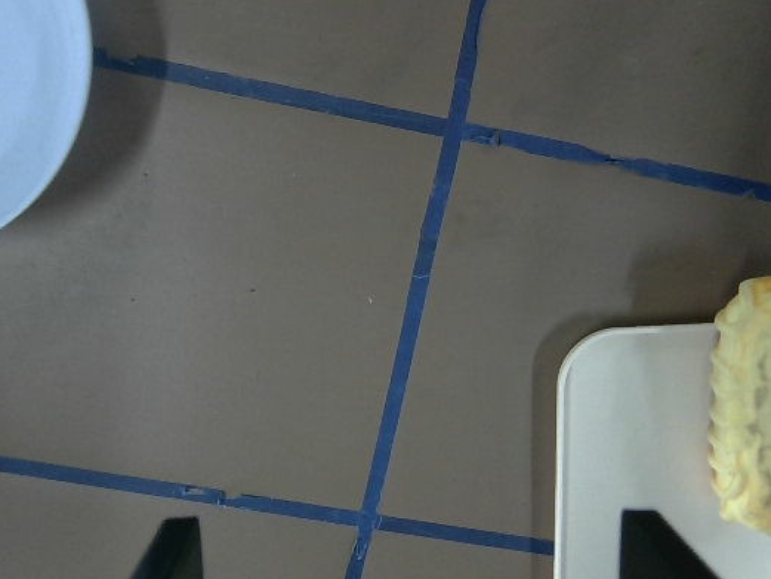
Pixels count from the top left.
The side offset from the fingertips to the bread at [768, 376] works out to 206mm to the right.
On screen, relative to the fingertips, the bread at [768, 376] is higher.
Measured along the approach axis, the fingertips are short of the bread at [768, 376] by 202mm.
